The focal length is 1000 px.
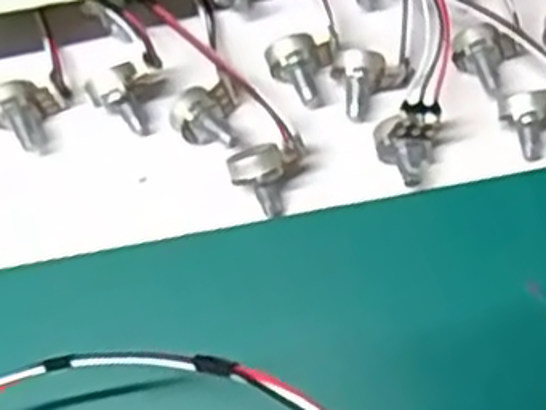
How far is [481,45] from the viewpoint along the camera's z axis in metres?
0.31

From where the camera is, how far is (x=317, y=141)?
0.31 m

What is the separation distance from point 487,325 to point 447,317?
1.2 cm

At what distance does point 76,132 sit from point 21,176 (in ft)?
0.07

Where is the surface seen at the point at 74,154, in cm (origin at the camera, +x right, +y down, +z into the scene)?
(-6.1, -1.6, 32.4)

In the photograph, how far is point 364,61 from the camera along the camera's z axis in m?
0.31

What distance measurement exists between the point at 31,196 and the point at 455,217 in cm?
13.0

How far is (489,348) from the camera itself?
0.29 m

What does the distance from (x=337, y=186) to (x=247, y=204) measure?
2.8 cm

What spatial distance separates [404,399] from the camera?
0.29 metres

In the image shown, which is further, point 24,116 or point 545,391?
point 24,116

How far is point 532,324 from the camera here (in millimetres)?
290

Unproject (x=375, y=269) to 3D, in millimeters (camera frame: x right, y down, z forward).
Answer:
(31, 20, 302)

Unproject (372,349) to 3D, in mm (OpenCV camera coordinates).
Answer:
(30, 43, 297)

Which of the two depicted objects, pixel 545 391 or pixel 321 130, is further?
pixel 321 130

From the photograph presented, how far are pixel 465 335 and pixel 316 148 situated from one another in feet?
0.24

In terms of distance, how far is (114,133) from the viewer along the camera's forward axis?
1.064 ft

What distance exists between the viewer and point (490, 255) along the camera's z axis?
298 mm

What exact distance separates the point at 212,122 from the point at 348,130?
0.04 m

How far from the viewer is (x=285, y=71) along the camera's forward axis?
1.027 ft
